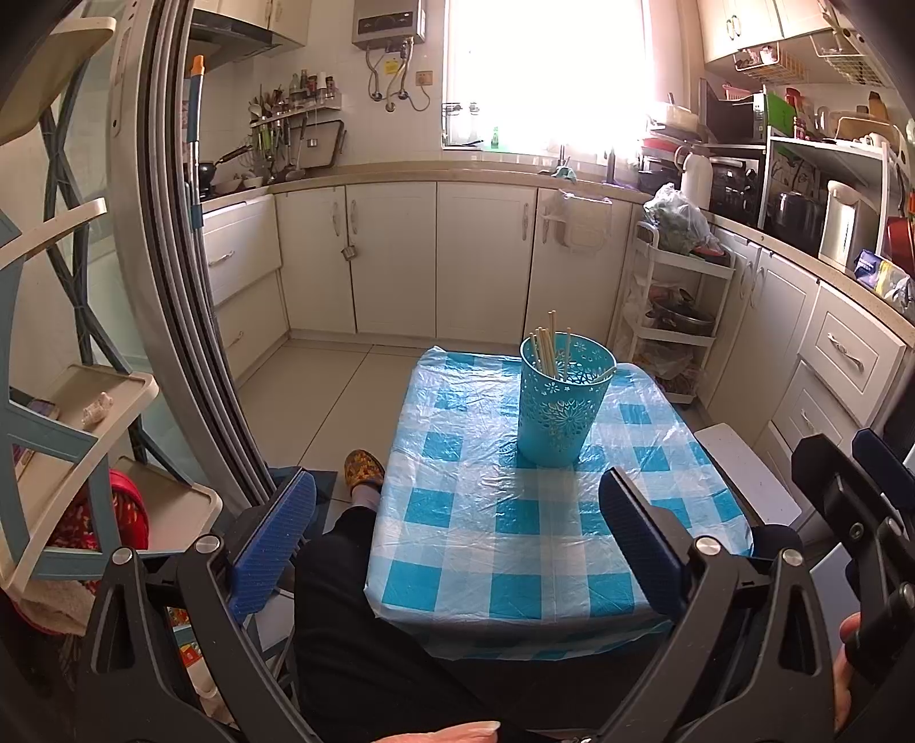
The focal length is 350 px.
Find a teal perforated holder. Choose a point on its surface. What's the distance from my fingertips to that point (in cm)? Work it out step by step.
Where the fingertips would meet: pixel (454, 463), depth ≈ 13.1 cm
Teal perforated holder: pixel (564, 403), depth ≈ 41.0 cm
Forward = object depth − fingertip depth = 41.0 − 13.1 = 27.9 cm
Right of the fingertips ≈ 13.2 cm
Down from the fingertips ≈ 0.4 cm
Distance = √(forward² + right² + down²) = √(27.9² + 13.2² + 0.4²) = 30.9 cm
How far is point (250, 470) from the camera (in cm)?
44.8
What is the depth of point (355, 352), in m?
1.563
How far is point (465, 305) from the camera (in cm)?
142.5
